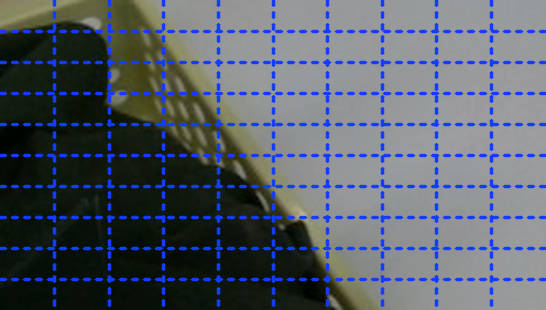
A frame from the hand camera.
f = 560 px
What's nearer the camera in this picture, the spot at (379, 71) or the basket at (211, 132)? the basket at (211, 132)
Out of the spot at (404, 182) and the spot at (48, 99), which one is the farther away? the spot at (404, 182)
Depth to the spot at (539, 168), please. approx. 11 in
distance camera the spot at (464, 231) approx. 11 in
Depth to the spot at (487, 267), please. approx. 10 in
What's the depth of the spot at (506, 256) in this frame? approx. 10 in
